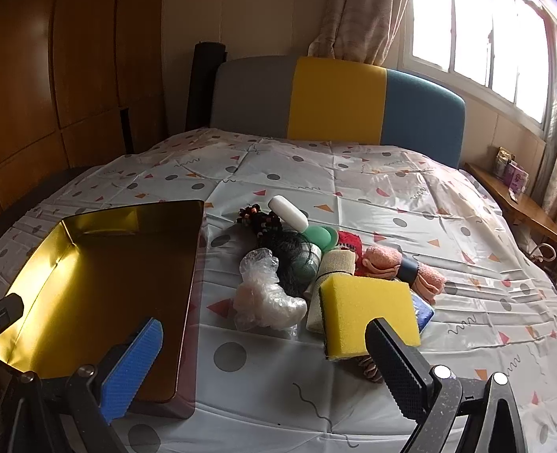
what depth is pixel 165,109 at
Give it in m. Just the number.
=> 1.329
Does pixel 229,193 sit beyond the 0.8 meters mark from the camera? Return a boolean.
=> false
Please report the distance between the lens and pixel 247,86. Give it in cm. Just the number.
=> 93.0
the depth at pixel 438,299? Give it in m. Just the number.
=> 0.278
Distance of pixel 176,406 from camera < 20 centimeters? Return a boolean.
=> true
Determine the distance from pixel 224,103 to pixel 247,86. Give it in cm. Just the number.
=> 13.1
